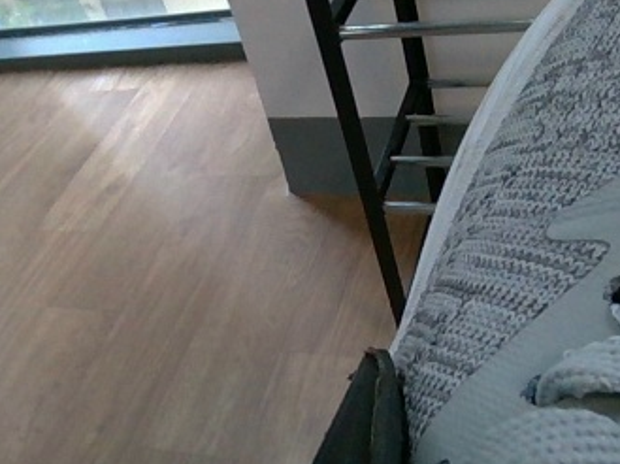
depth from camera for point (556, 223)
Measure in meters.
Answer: 0.088 m
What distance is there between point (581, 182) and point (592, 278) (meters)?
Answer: 0.017 m
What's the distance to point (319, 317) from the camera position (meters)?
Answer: 0.794 m
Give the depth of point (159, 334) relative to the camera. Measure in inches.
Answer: 33.1 in
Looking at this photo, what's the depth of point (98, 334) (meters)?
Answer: 0.868 m
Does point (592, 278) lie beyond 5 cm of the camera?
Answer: yep
